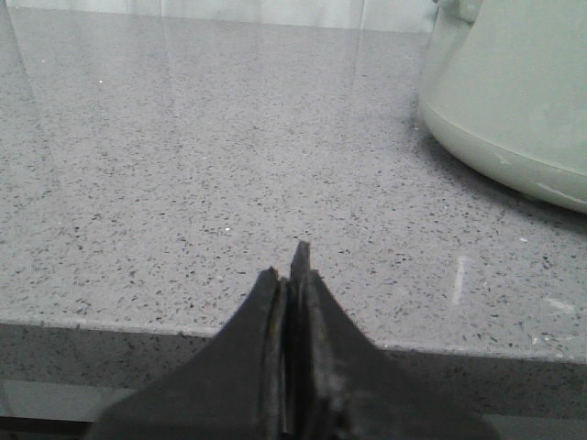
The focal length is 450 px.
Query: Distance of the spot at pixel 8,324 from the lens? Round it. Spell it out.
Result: Eighteen centimetres
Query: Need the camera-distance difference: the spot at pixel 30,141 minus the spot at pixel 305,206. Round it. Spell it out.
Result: Five centimetres
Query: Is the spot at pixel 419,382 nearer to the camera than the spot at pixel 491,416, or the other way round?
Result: The spot at pixel 419,382
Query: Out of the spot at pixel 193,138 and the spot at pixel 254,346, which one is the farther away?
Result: The spot at pixel 193,138
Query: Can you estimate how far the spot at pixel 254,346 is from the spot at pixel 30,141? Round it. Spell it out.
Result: Thirty-one centimetres
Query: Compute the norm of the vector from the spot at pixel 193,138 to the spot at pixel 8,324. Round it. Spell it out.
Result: Nineteen centimetres
